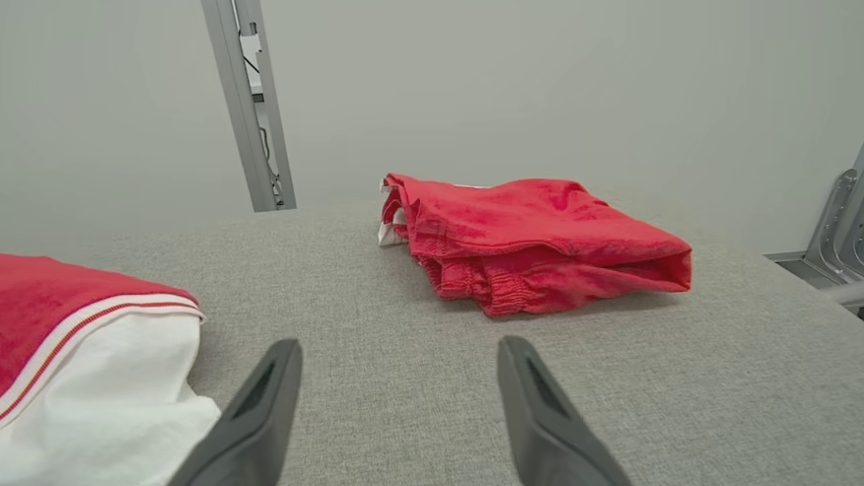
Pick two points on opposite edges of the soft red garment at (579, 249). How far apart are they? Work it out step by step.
Real size ≈ 16.3 cm
Endpoints: (408, 244), (689, 253)
Apparent size = √((689 − 408)² + (253 − 244)²) = 281 px
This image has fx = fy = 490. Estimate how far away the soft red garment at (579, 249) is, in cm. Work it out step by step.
Distance = focal length × real size / apparent size = 490 × 16.3 / 281 = 28.4 cm
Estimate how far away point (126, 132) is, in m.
0.690
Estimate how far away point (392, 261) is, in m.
0.350
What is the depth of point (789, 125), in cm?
79.0
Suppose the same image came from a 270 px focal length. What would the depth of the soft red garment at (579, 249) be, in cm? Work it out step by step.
Distance = focal length × real size / apparent size = 270 × 16.3 / 281 = 15.7 cm
